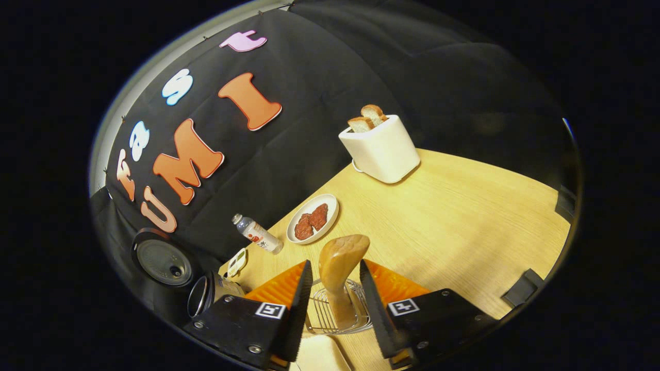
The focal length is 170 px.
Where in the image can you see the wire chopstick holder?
[337,317]

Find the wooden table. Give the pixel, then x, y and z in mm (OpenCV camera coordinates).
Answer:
(464,217), at (220, 52, 202)

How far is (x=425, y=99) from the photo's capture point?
1.702ft

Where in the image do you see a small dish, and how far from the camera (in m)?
(237,262), 0.585 m

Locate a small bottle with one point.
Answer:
(256, 234)

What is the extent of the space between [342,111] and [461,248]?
27.36 inches

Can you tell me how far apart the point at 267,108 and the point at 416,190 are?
628 millimetres

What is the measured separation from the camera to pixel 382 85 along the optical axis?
62.6 centimetres

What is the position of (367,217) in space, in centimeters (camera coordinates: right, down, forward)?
(8.6, 7.4, 37.5)

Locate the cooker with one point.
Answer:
(203, 294)

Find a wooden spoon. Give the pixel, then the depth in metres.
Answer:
[340,258], 0.107 metres

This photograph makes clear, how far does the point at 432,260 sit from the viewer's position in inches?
7.52

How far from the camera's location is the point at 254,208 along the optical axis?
701 millimetres

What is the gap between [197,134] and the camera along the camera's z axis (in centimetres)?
49.1

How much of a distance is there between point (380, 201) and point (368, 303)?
32.3 centimetres

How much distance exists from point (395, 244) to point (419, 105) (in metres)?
0.680

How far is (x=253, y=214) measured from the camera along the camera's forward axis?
70.8cm

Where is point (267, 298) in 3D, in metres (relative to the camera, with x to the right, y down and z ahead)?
(-0.040, 0.078, 0.076)

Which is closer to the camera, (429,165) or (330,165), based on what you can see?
(429,165)

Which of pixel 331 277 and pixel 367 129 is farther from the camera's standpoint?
pixel 367 129

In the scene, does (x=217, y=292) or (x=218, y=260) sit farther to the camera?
(x=218, y=260)

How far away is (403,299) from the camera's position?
0.071 meters

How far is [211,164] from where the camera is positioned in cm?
56.3
